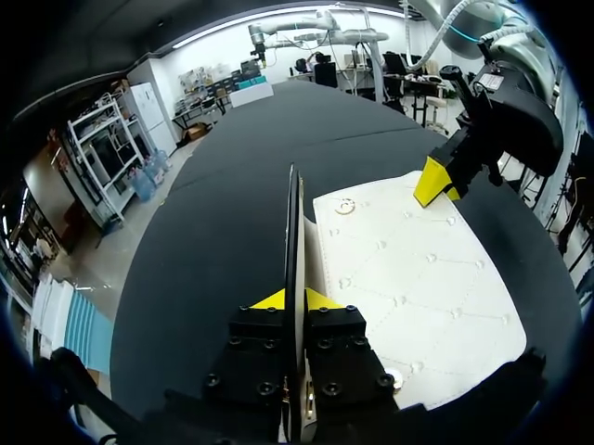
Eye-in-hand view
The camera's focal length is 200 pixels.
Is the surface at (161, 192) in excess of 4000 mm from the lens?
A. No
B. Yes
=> A
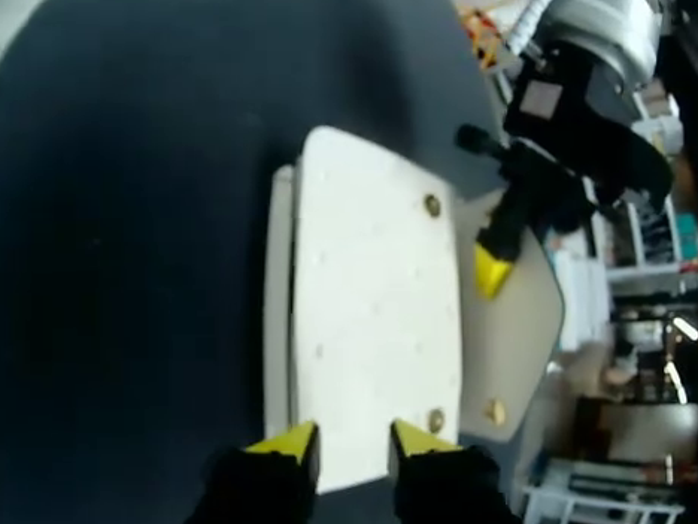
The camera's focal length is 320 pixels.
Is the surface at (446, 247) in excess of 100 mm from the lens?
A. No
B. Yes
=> B
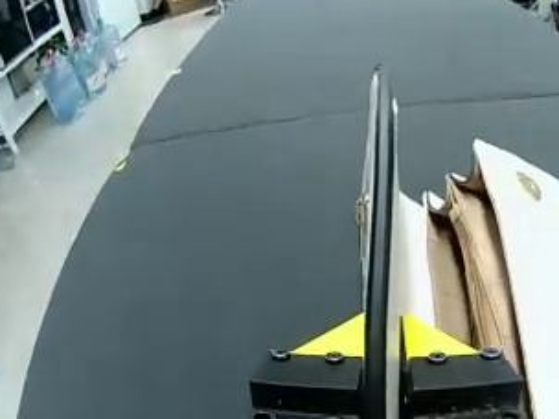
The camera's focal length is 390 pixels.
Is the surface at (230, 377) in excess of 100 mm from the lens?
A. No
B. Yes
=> B
